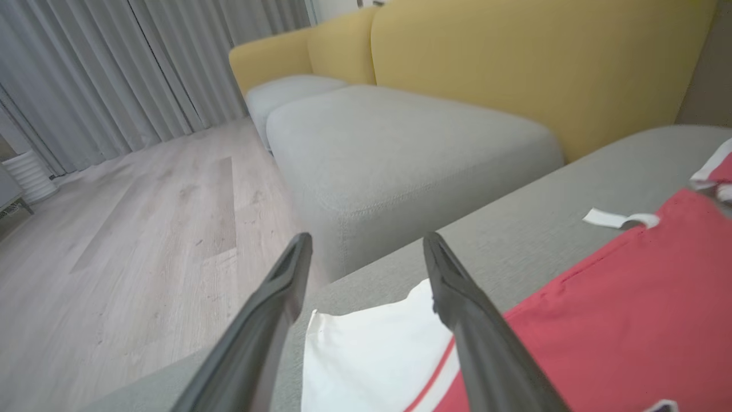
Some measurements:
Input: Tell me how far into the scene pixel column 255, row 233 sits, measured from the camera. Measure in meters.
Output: 1.108 meters
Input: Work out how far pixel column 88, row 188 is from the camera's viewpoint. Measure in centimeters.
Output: 207.5 centimeters
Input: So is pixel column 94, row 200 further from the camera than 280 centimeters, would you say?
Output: nope
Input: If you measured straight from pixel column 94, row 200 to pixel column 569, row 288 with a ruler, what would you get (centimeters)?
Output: 257.8 centimeters
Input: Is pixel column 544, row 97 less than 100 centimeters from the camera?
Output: yep
